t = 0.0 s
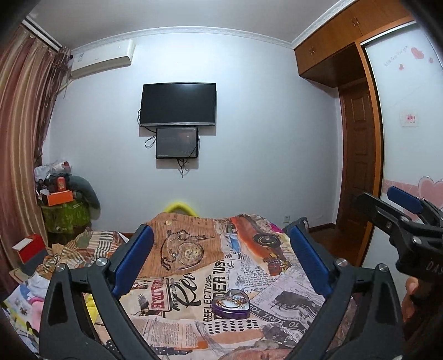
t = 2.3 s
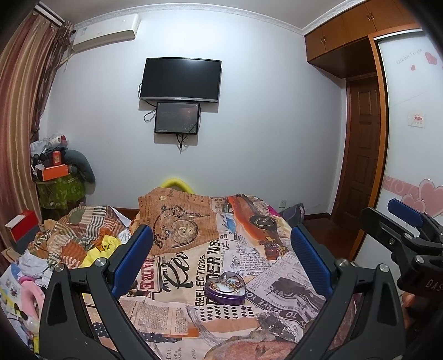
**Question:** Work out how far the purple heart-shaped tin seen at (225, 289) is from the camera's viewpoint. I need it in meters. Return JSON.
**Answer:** {"value_m": 0.34}

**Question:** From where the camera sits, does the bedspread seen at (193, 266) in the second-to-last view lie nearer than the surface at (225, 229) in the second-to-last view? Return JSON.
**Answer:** {"value": true}

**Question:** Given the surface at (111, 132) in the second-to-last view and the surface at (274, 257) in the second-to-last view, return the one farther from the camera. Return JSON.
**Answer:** {"value": "surface at (111, 132) in the second-to-last view"}

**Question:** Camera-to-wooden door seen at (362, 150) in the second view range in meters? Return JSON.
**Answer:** {"value_m": 1.49}

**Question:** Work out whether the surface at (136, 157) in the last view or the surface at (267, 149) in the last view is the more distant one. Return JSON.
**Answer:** {"value": "surface at (267, 149) in the last view"}

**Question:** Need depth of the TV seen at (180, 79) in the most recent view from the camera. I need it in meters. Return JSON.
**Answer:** {"value_m": 1.32}

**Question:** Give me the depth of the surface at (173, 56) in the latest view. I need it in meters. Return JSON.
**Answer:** {"value_m": 1.30}

